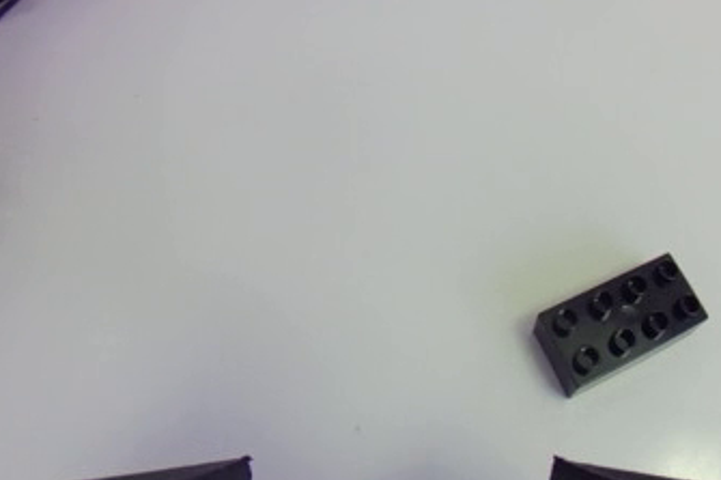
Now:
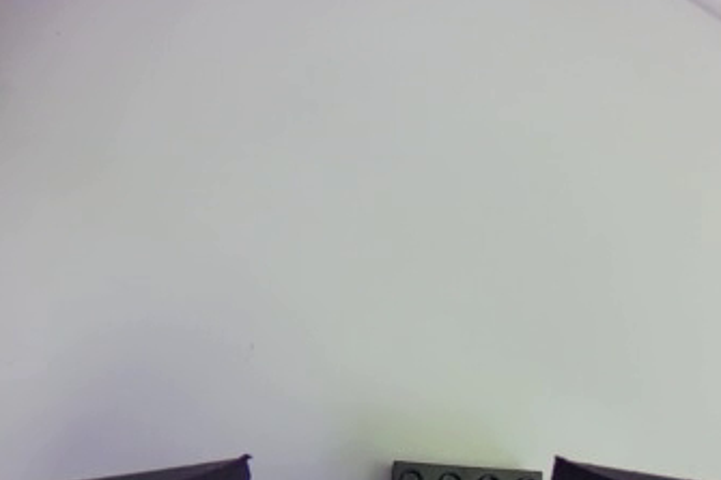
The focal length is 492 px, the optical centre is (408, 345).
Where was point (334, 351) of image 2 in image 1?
[458, 412]
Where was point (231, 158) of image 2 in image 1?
[268, 205]
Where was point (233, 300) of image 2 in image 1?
[320, 377]
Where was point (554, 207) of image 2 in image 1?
[653, 175]
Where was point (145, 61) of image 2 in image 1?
[138, 121]
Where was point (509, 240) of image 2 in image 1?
[618, 226]
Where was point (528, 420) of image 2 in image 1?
[692, 436]
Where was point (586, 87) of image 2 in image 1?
[634, 28]
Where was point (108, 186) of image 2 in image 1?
[135, 272]
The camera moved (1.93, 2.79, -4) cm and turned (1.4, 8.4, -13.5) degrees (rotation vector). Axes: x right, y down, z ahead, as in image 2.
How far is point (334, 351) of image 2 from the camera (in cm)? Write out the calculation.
Same point in image 1: (458, 412)
Lens distortion: small
Without the rotation = (458, 412) rotated by (-1.4, -8.4, 13.5) degrees = (368, 425)
Shift in y = 425 − 351 = 74 px
Pixels from centre = 425 − 345 = 80 px
Depth = (focal length × move down − pixels from centre × move ahead) ÷ shift = (492 × 2.79 − 80 × (-4)) ÷ 74 = (1372.68 − (-320)) ÷ 74 = 1692.68 ÷ 74 = 22.9 cm
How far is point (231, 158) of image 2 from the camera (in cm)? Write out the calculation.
Same point in image 1: (268, 205)
Lens distortion: too large to triangulate
Depth by eye ≈ 26.2 cm
